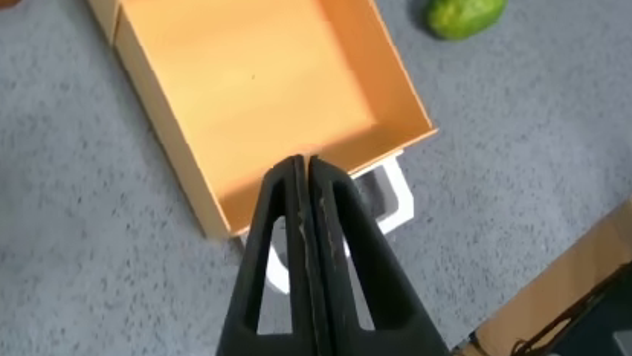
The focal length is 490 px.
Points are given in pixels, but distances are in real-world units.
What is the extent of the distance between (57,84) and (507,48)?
0.460 metres

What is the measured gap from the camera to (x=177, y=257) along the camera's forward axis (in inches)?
13.92

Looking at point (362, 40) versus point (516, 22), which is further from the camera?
point (516, 22)

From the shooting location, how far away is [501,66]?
0.557 meters

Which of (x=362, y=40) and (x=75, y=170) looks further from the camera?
(x=362, y=40)

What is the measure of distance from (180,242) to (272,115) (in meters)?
0.131

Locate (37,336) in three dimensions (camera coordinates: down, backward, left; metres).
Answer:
(0.104, -0.300, 0.182)

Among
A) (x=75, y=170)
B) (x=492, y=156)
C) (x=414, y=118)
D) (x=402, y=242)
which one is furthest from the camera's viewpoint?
(x=492, y=156)

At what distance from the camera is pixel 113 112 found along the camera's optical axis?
0.355 m

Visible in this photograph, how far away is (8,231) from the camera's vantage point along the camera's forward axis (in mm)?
305

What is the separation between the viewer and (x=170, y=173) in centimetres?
36.4

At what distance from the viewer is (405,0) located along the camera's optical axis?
514 millimetres

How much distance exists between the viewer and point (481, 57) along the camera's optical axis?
54.6cm

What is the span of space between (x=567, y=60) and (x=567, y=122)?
0.080 meters

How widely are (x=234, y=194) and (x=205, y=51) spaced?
0.386 feet

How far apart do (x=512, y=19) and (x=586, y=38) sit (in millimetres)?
122

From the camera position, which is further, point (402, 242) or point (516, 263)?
point (516, 263)

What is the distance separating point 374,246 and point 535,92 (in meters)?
0.538

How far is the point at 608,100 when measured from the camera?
2.067 feet

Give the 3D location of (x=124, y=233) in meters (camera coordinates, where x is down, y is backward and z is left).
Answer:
(0.039, -0.340, 0.137)

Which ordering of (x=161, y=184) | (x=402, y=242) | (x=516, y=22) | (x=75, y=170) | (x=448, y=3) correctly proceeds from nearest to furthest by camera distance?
(x=75, y=170)
(x=161, y=184)
(x=402, y=242)
(x=448, y=3)
(x=516, y=22)

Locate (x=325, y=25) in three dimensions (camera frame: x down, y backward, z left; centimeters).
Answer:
(-13.6, -45.0, -0.8)

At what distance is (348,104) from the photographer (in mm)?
452
